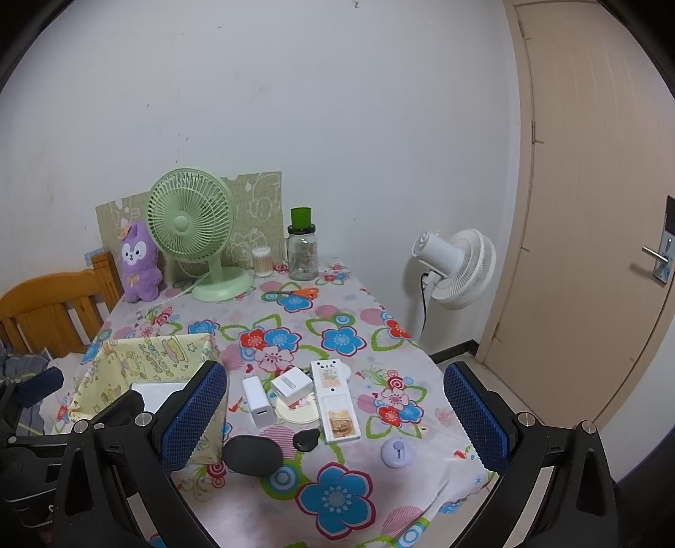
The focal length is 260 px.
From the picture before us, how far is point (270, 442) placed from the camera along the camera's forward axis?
0.884 ft

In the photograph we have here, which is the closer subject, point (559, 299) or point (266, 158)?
point (266, 158)

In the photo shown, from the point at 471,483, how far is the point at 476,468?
2.2 cm

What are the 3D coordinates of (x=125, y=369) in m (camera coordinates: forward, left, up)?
(0.307, 0.345, -0.133)

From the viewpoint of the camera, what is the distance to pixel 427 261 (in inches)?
30.95

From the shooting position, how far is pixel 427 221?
0.901 m

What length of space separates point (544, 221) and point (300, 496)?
4.104ft

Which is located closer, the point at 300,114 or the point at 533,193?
the point at 300,114

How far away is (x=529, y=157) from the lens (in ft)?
2.635

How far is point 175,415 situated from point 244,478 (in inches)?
9.69

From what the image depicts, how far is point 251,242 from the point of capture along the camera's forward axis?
0.738 m

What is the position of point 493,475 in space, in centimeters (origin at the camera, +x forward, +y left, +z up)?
(21.3, -19.5, -23.0)

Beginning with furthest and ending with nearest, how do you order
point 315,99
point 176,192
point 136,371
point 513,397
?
point 513,397 > point 315,99 > point 176,192 > point 136,371

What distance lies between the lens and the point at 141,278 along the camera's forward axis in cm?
55.5

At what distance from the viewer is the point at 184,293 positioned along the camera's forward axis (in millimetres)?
625

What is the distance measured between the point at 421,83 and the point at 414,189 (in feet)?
1.304

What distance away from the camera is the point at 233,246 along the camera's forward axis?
0.725 metres

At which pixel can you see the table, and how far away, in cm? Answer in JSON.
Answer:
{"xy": [260, 312], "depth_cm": 54.9}
